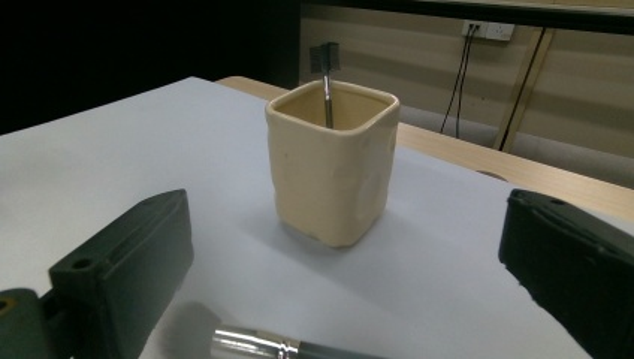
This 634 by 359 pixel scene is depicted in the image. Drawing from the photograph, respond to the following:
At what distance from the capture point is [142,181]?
347mm

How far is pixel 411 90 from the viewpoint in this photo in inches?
58.39

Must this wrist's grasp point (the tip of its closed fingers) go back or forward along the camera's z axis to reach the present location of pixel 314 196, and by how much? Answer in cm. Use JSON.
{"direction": "forward", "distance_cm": 12.4}

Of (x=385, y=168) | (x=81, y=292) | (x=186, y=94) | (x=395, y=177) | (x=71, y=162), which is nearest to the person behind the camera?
(x=81, y=292)

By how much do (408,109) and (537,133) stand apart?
1.748 feet

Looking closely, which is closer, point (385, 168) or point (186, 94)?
point (385, 168)

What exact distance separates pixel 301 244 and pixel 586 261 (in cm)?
22.1

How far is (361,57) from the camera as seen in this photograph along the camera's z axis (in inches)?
61.27

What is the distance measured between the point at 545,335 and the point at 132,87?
1013 mm

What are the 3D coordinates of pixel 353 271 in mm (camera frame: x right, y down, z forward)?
(28, 71, 247)

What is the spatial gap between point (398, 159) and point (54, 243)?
34.2 centimetres

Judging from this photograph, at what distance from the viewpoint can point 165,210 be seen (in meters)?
0.071

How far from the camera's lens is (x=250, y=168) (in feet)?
1.196

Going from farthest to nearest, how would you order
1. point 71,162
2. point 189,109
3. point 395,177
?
point 189,109, point 71,162, point 395,177

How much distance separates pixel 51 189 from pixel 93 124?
15.8 centimetres

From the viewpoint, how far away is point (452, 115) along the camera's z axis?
144.0 cm

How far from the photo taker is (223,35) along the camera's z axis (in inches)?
41.57

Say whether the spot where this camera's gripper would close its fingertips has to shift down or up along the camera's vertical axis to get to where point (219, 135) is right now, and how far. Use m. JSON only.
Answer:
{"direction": "up", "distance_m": 0.064}

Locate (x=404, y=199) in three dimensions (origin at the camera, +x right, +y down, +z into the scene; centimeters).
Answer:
(8.5, 2.0, 31.5)

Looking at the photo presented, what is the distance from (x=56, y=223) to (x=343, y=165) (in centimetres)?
27.4

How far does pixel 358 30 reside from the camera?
150.0 cm

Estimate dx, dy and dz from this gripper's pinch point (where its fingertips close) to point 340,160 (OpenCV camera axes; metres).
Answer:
(0.006, -0.018, 0.097)

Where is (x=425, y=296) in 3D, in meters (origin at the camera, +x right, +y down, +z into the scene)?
(0.076, 0.083, 0.227)

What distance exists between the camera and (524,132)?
1324 millimetres

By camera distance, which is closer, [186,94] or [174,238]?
[174,238]

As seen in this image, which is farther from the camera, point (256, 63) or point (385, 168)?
point (256, 63)

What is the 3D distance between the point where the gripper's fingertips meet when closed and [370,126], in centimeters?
10.7
